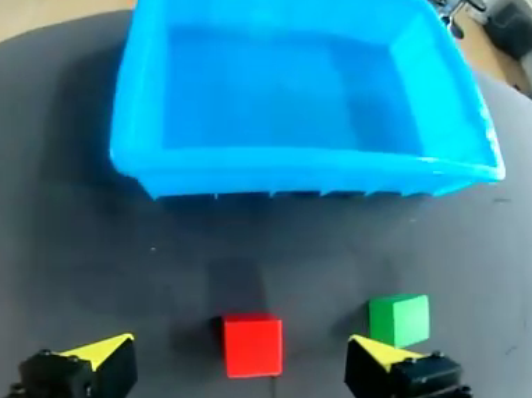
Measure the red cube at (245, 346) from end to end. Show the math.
Real size ≈ 2.9 cm
Edges: (224, 346), (282, 346)
Apparent size = 282 − 224 = 58 px
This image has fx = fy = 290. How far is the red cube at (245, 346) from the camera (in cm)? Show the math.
Distance from the camera = focal length × real size ÷ apparent size = 290 × 2.9 ÷ 58 = 14.5 cm
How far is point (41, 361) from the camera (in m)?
0.068
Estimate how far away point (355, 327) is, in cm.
17.6
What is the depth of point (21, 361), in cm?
14.8
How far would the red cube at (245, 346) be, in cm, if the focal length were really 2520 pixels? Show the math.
Distance from the camera = focal length × real size ÷ apparent size = 2520 × 2.9 ÷ 58 = 126.0 cm
